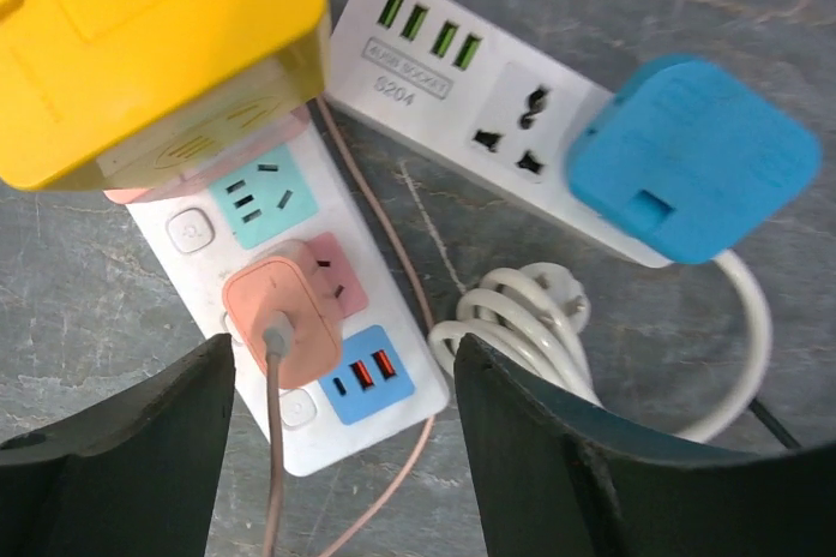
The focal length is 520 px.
How much jaw opening does the blue plug require?
(A) 0.066 meters
(B) 0.104 meters
Answer: A
